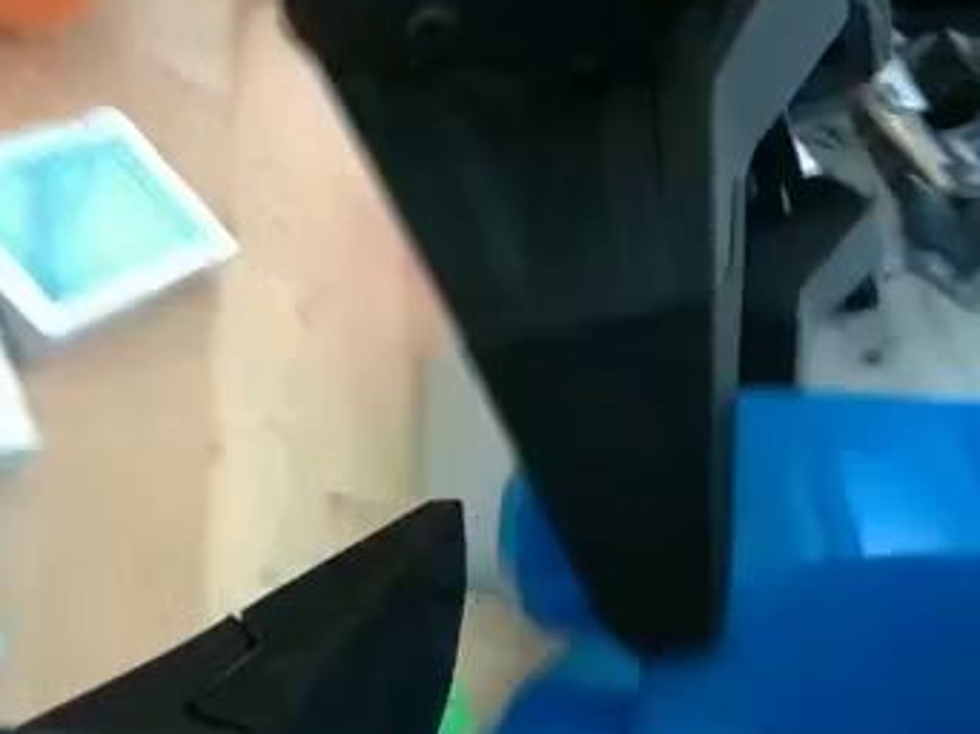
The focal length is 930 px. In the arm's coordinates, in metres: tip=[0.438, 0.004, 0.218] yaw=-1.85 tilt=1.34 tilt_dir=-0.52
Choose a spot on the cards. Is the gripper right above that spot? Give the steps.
Cards: at (58, 210)
Where the gripper would land: (712, 530)
Offset right in the image ≈ -0.092 m
Offset up in the image ≈ 0.192 m
Image right, in the arm's axes = (cos(yaw), sin(yaw)) = (cos(-1.85), sin(-1.85)) = (-0.276, -0.961)
Image up, in the arm's axes = (-sin(yaw), cos(yaw)) = (0.961, -0.276)
Move = offset right · image right + offset up · image up = -0.092 · (-0.276, -0.961) + 0.192 · (0.961, -0.276) = (0.210, 0.035) m
Target = tip + move = (0.438, 0.004) + (0.210, 0.035) = (0.648, 0.039) m
Distance to move = √(0.210² + 0.035²) = 0.213 m
Lined up (within 0.02 m)? 0.213 ≥ 0.02, so no
